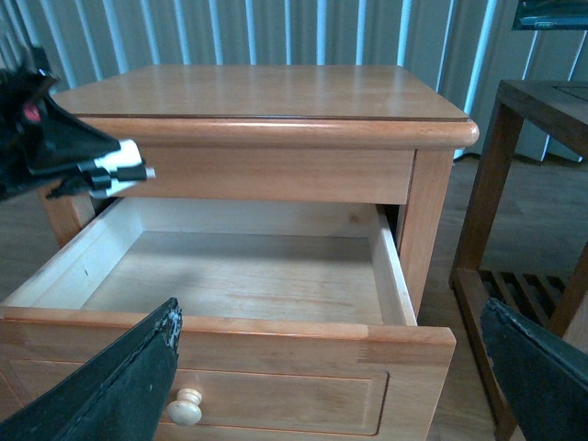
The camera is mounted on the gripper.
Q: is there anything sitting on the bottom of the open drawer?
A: No, the bottom of the open drawer is empty.
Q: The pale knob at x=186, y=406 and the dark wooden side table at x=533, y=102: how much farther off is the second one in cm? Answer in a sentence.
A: The dark wooden side table at x=533, y=102 sits deeper in the scene than the pale knob at x=186, y=406, by 26.4 centimetres.
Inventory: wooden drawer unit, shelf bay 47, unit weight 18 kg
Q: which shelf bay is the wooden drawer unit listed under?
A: Shelf bay 47
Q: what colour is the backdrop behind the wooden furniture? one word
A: Blue
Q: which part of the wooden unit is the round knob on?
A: The round knob is on the front of the open drawer.
